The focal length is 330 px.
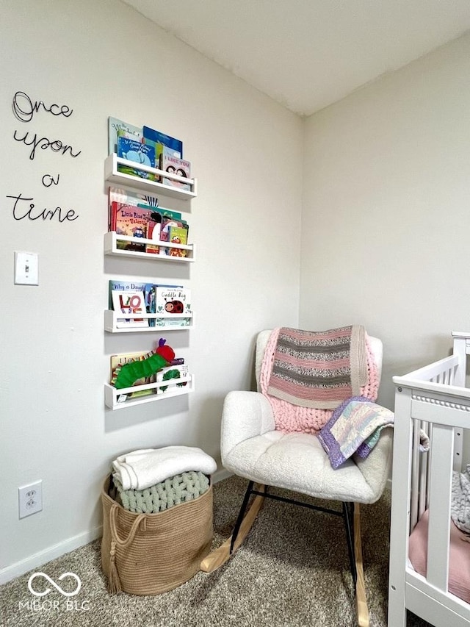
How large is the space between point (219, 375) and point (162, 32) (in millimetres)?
1689

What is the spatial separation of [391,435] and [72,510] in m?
1.29

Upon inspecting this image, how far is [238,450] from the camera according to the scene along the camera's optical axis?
1326 millimetres

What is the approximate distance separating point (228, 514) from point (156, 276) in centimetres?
117

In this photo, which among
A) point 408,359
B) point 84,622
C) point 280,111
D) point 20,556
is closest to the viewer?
point 84,622

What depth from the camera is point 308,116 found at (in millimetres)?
2182

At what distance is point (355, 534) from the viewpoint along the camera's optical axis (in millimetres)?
1371

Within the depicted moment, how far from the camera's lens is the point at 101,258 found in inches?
54.6

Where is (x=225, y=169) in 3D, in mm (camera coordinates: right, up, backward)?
(-54, 781, -1796)

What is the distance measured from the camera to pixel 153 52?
1.50 meters

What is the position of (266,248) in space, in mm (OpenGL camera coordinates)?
(196, 401, -2033)

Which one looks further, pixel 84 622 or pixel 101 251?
pixel 101 251

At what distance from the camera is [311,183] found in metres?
2.18

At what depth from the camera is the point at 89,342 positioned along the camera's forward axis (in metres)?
1.37

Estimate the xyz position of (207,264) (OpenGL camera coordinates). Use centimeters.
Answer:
(-15, 26, -174)

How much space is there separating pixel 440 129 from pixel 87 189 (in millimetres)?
1658

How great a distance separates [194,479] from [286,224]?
157cm

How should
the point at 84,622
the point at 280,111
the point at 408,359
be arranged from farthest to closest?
the point at 280,111, the point at 408,359, the point at 84,622

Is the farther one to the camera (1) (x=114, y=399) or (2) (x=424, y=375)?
(1) (x=114, y=399)

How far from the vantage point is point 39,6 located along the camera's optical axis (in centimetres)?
121

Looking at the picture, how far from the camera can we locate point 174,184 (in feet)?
4.95

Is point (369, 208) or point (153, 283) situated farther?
point (369, 208)

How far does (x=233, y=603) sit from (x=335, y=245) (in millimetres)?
1791
